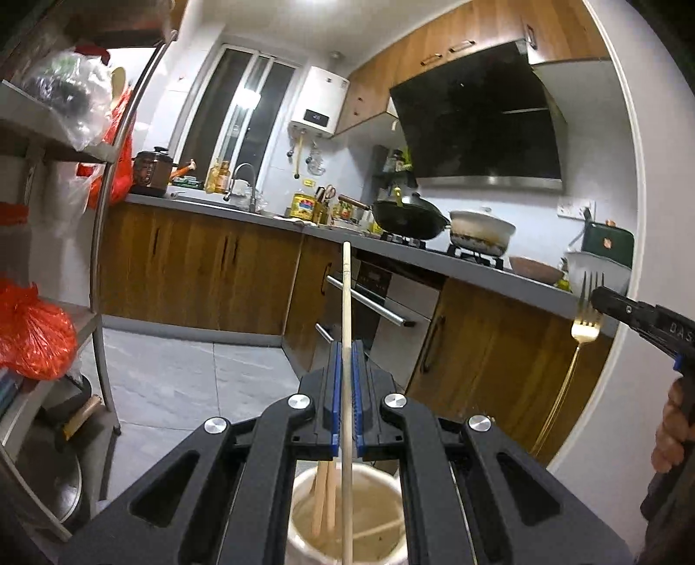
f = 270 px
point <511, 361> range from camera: 433 millimetres.
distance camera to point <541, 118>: 647 millimetres.
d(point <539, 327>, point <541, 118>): 838 millimetres.
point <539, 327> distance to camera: 391 millimetres.
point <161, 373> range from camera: 1003 millimetres.
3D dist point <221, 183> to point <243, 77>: 990 millimetres.
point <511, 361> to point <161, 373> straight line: 1350 millimetres.
